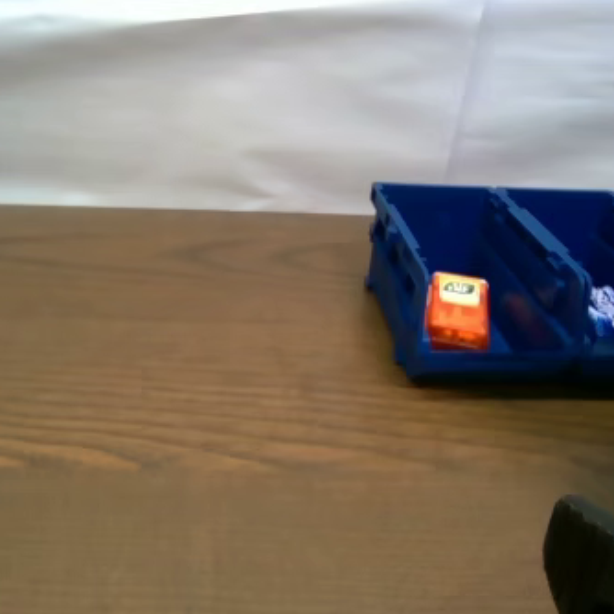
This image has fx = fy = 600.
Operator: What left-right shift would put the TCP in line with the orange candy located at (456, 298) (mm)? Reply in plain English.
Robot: Lining my fingers up with the orange candy located at (456, 298) takes a sideways move of 120 mm to the right.
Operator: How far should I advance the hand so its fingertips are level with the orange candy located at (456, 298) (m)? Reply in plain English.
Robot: Projected onto the approach axis, the distance from the fingertips to the orange candy located at (456, 298) comes to 0.293 m.
